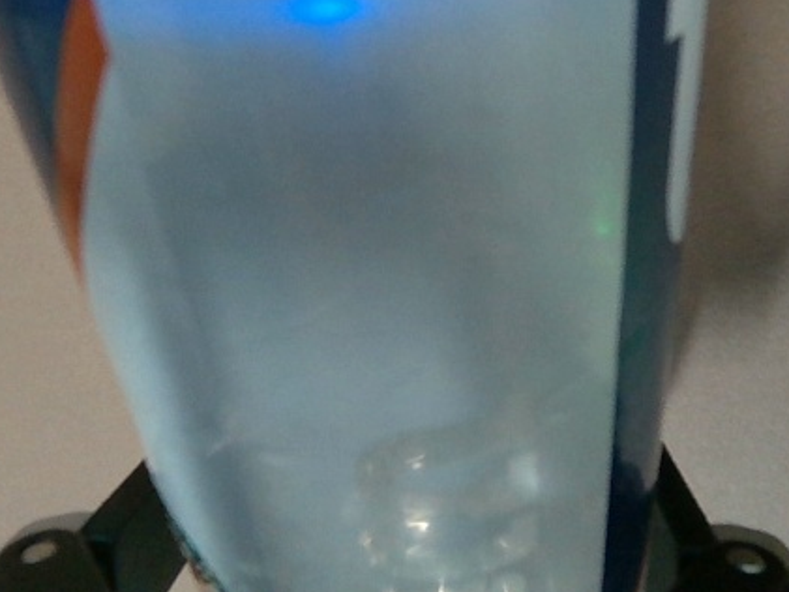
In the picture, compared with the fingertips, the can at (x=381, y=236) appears higher.
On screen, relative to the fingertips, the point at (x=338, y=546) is lower.
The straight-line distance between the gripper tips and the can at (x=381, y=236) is 7.9 centimeters.
